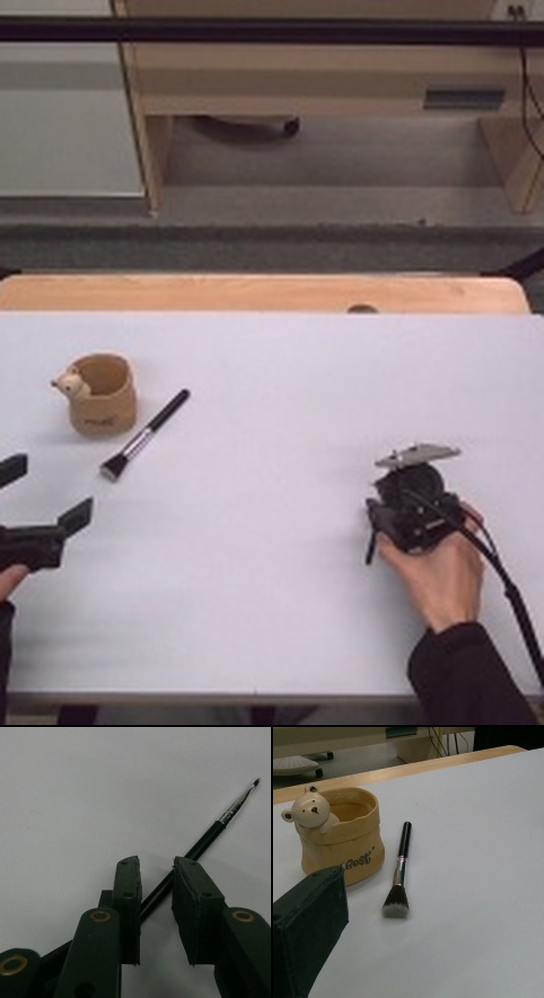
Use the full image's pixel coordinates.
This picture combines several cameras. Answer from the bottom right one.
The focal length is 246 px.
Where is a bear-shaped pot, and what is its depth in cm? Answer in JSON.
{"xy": [340, 834], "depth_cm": 21.2}
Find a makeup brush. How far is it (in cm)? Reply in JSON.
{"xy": [398, 871], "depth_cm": 26.4}
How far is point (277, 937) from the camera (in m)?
0.060
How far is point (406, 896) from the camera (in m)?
0.253
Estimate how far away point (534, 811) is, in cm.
39.0
